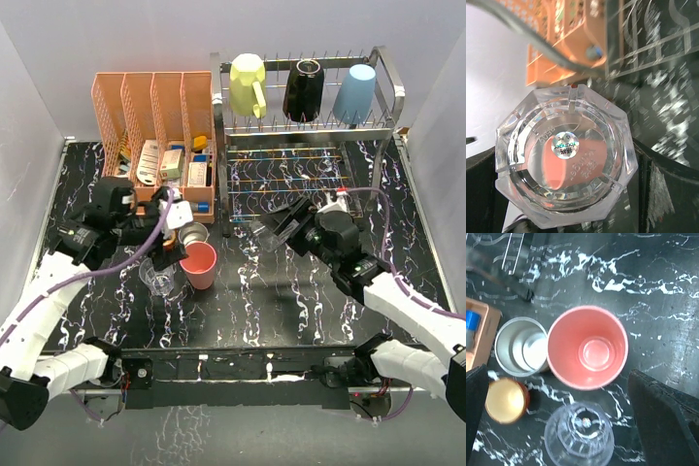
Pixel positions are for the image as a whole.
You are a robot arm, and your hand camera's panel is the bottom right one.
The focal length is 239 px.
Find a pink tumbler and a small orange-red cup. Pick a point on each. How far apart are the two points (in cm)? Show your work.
Pink tumbler: pixel (588, 347), depth ~ 37.2 cm
Small orange-red cup: pixel (507, 400), depth ~ 34.6 cm
Difference across the image ~ 14.3 cm
Depth difference = 37.2 - 34.6 = 2.6 cm
Total distance = sqrt(difference across the image**2 + depth difference**2) = sqrt(14.3**2 + 2.6**2) = 14.5 cm
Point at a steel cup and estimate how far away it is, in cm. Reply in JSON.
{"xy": [521, 354], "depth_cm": 39.5}
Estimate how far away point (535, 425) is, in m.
0.385
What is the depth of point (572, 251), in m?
0.396
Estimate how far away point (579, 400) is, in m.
0.372
